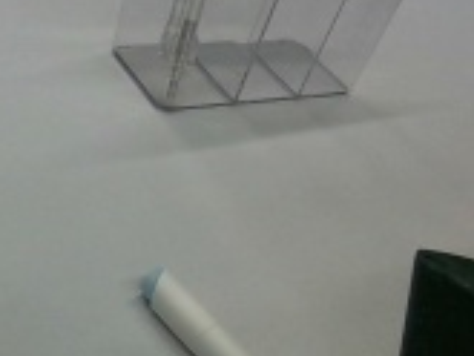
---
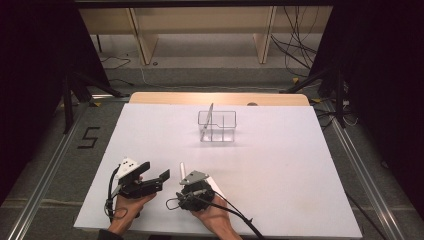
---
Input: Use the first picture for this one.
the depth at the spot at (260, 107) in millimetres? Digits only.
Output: 330
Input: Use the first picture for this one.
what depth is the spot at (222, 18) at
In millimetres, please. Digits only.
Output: 278
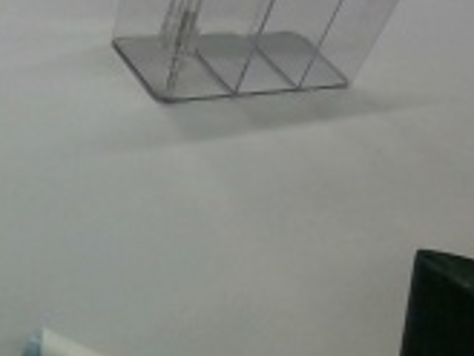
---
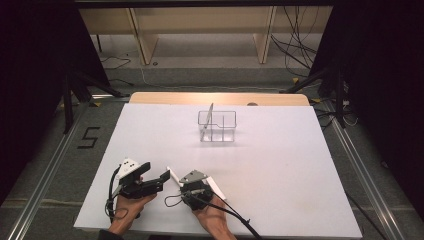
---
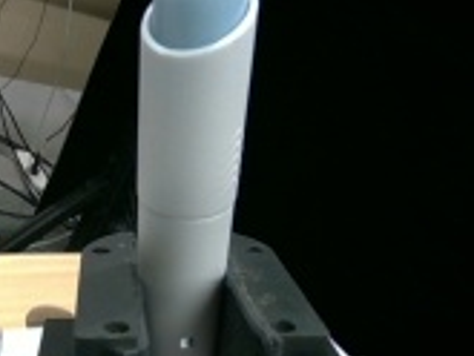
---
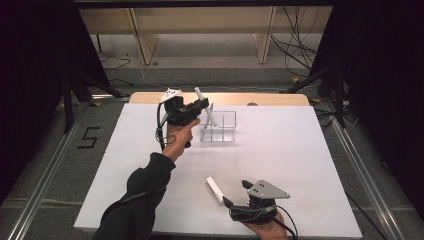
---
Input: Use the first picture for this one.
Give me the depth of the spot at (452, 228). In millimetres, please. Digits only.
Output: 300
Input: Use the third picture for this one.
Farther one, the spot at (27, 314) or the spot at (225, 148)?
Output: spot at (225, 148)
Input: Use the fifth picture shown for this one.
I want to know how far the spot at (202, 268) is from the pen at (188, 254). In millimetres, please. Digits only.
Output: 4
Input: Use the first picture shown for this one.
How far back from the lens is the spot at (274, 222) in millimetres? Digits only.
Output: 260
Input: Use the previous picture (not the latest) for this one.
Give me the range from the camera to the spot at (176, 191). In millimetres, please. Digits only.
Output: 85
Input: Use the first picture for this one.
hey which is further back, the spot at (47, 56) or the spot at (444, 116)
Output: spot at (444, 116)
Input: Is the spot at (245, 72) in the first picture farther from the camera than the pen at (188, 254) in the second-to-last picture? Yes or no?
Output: Yes.
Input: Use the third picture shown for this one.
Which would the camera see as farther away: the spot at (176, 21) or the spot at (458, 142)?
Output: spot at (458, 142)
